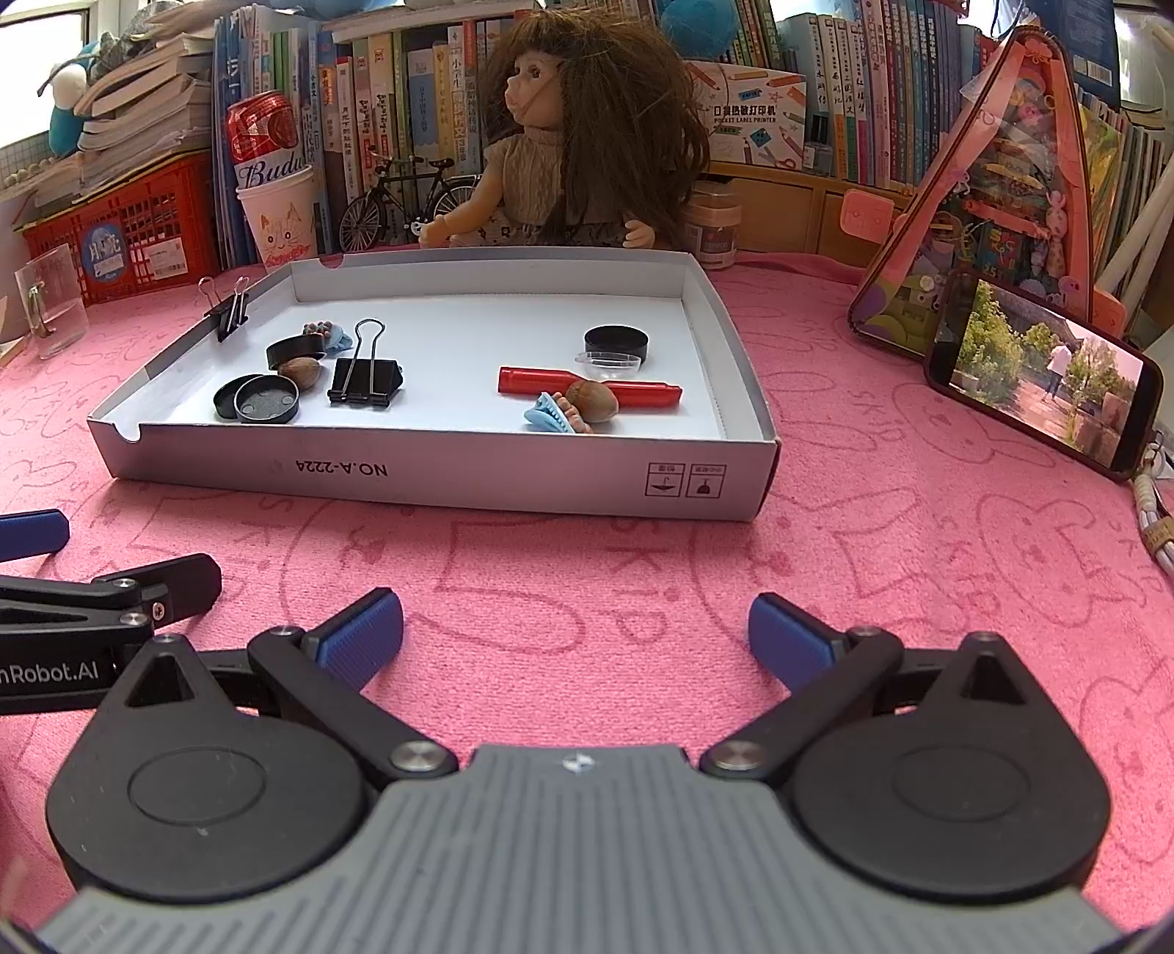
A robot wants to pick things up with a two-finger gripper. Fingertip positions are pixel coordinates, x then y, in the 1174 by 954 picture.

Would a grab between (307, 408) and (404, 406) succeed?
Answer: No

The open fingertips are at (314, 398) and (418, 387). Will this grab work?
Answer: Yes

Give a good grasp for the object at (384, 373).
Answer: [[321, 390], [415, 390]]

